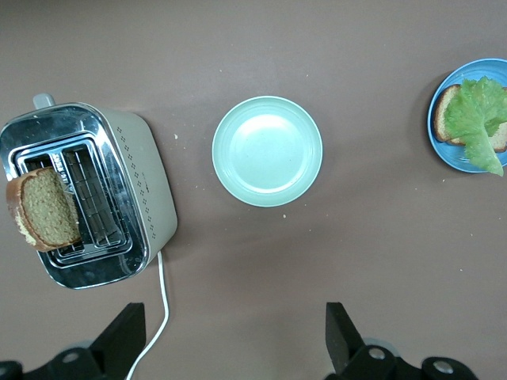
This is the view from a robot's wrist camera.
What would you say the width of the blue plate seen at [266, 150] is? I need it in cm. I'd say 19.7 centimeters.
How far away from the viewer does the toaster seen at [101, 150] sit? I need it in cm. Roughly 39.3 centimeters from the viewpoint.
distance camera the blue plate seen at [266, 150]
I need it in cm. It's roughly 56.6 centimeters from the lens.
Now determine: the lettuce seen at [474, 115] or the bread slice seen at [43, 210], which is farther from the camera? Probably the lettuce.
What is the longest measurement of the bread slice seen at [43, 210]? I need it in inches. Estimated 4.0 inches.
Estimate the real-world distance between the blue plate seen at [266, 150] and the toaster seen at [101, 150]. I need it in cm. It's about 28.0 centimeters.
